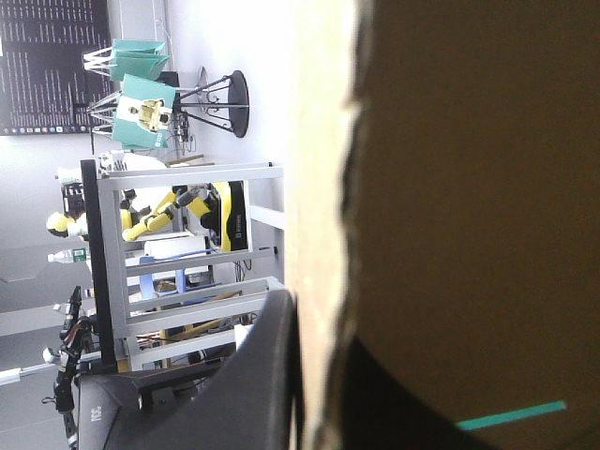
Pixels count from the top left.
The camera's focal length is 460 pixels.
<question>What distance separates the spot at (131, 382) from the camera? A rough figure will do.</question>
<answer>1.51 m.</answer>
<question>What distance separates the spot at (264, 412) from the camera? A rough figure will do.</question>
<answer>0.07 m.</answer>
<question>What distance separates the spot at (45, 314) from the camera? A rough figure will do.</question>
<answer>4.39 m.</answer>
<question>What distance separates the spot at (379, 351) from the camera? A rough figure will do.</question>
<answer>0.09 m.</answer>
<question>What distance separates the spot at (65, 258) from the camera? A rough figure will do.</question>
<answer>2.34 m.</answer>
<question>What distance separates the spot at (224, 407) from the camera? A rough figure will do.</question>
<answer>0.07 m.</answer>
